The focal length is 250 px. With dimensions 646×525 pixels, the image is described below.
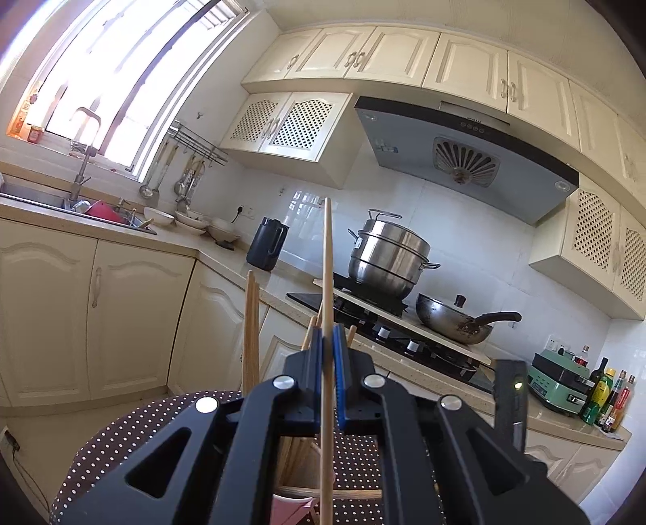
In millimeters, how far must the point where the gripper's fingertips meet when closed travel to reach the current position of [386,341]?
628

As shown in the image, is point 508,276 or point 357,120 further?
point 357,120

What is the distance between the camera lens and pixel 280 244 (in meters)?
1.13

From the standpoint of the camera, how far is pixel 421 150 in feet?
3.06

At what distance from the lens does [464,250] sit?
3.484 feet

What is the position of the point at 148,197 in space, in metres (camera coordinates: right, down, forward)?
(-0.943, -0.390, 1.048)

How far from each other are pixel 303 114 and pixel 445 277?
109.4 centimetres

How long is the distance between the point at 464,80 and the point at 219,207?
5.266 ft

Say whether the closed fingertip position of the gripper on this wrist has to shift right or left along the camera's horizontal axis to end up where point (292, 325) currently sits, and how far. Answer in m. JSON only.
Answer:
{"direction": "left", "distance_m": 0.096}

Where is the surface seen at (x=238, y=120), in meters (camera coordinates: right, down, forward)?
(-0.548, -0.953, 1.307)

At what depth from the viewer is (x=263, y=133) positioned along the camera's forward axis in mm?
1205

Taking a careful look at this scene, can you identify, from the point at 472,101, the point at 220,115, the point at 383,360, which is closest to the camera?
the point at 383,360

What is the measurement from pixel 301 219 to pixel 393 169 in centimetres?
59.8

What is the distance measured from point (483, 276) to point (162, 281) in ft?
4.53

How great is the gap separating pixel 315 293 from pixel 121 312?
788 mm

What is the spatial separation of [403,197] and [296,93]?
2.793 ft

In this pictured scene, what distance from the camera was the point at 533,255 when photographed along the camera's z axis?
34.65 inches

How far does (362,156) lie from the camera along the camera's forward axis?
1.30 meters

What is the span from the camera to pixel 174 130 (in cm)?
101.4

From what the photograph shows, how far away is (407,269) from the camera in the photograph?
2.778 ft

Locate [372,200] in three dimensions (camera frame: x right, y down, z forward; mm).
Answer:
(251, -371, 1271)

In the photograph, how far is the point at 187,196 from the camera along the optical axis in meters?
1.30

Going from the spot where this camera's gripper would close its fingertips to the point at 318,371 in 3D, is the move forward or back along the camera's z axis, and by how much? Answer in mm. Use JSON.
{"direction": "back", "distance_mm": 41}

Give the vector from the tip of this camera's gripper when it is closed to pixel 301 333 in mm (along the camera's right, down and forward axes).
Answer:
(-68, 150, 576)

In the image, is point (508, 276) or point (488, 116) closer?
point (488, 116)

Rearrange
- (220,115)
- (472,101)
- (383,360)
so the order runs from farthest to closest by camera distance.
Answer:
(220,115)
(472,101)
(383,360)

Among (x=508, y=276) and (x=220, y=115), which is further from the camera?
(x=220, y=115)
